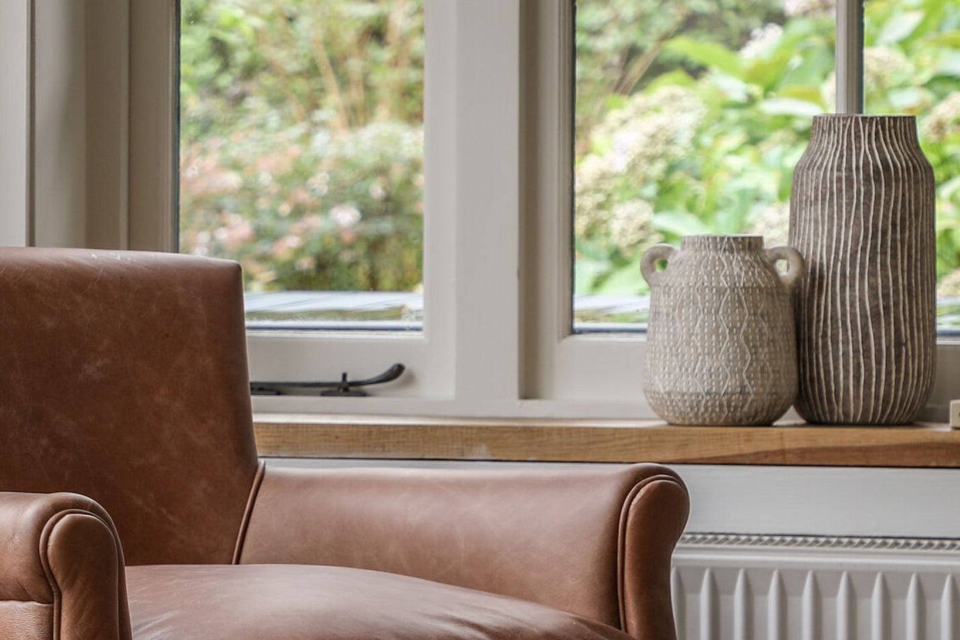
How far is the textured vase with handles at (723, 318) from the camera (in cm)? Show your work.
Opposite edges: (722, 235), (722, 425)
True span ≈ 25.2 cm
Apparent span = 425 - 235 = 190 px
Focal length ≈ 3670 px
Depth = focal length * true span / apparent span = 3670 * 25.2 / 190 = 486.8 cm
